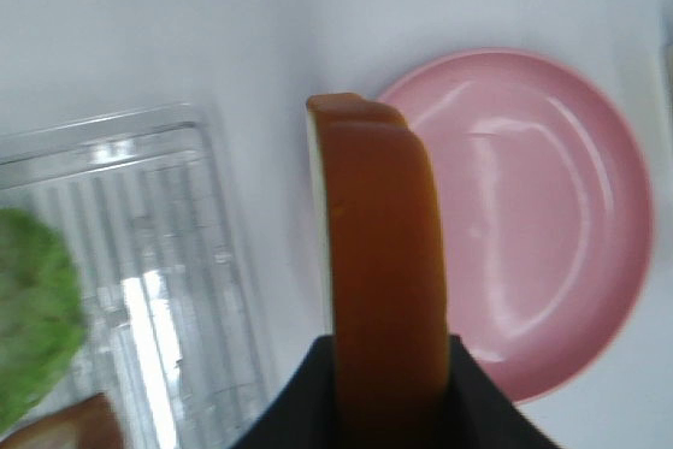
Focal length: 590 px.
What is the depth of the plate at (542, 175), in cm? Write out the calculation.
Actual size ≈ 20.0 cm
Opposite edges: (487, 49), (583, 367)
Size in pixels = sqrt((583 - 487)^2 + (367 - 49)^2) = 332 px
Distance from the camera = focal length * actual size / size in pixels = 590 * 20.0 / 332 = 35.5 cm
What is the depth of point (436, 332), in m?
0.09
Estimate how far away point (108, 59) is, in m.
0.32
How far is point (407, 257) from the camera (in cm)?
9.0
